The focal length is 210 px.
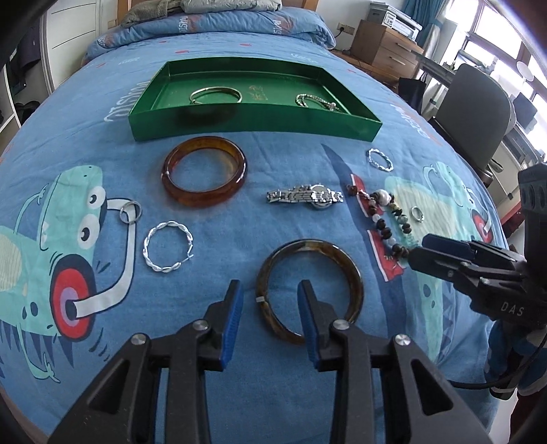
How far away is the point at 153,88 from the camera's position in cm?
20.3

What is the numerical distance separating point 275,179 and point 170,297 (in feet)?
0.417

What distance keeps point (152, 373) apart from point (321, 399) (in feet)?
0.384

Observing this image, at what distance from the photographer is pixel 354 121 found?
0.216 m

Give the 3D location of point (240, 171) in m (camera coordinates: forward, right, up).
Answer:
(0.167, -0.025, 0.048)

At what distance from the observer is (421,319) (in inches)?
5.71

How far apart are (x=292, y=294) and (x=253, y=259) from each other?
0.036 m

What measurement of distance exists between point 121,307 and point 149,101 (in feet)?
0.788

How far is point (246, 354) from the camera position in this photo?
115mm

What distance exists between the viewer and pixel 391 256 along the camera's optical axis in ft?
0.540

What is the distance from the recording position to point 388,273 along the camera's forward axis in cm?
15.6

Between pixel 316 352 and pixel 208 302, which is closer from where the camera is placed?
pixel 316 352

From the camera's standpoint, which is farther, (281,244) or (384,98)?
(384,98)

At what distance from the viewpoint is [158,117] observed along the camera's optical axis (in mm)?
164

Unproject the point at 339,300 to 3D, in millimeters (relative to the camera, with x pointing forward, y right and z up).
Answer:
(139, 50, -50)

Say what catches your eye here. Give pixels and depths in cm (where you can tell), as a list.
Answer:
- gold bangle (215,93)
- amber bangle (204,176)
- chain bracelet (316,101)
- dark bangle (354,280)
- green tray (239,125): 19.9 cm
- silver watch (306,196): 16.8 cm

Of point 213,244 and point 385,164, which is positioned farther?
point 385,164

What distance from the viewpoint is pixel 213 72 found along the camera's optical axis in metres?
0.291
